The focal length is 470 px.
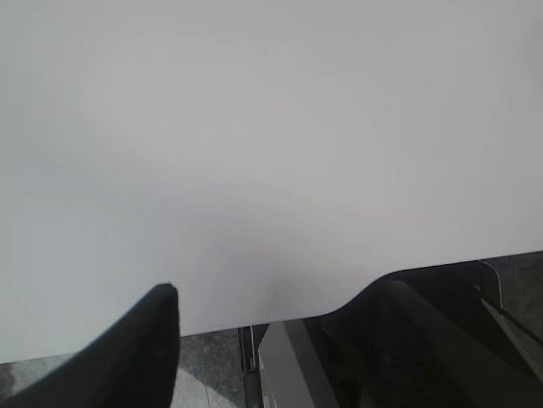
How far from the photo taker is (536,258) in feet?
4.291

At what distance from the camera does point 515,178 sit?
34.9cm

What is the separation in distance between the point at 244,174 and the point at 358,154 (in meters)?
0.083

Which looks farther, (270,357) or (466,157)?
(270,357)

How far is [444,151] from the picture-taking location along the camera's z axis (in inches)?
13.52

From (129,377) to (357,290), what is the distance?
0.278 m

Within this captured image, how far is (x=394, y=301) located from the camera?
0.347 feet

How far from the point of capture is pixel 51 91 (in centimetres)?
31.8

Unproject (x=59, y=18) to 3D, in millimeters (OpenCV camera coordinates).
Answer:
(-141, -124, 315)

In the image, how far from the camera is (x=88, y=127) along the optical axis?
1.054ft

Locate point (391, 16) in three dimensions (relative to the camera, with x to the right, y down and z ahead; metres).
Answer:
(0.085, -0.132, 0.333)

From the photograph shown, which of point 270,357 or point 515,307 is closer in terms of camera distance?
point 270,357

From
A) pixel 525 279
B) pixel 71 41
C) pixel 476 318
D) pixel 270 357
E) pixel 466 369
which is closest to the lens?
pixel 466 369

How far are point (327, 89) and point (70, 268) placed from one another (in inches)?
8.55

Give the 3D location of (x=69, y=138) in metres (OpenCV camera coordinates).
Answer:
(-0.137, -0.044, 0.321)

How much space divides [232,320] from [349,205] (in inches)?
4.60

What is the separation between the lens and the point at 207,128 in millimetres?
328

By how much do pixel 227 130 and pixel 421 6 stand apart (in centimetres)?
16.3

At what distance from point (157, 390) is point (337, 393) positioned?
0.785m

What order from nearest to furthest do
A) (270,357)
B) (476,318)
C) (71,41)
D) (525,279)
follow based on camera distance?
(71,41) → (476,318) → (270,357) → (525,279)

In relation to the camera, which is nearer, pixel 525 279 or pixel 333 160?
pixel 333 160

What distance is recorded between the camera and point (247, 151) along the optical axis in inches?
13.04

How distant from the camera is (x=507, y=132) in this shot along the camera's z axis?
34.6cm
